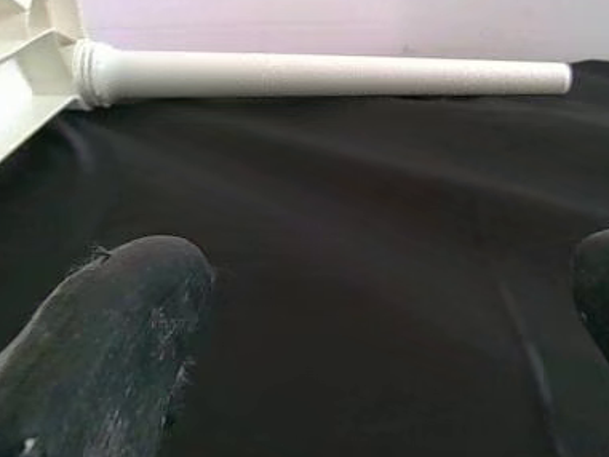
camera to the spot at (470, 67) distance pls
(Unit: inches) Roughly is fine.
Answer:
22 in
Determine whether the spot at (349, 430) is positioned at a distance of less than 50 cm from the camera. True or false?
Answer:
True
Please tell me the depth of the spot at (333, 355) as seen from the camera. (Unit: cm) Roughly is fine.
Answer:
28 cm
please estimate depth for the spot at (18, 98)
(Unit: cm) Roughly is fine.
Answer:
39 cm
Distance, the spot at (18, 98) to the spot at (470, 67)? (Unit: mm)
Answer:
368 mm
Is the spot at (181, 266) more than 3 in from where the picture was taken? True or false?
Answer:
True
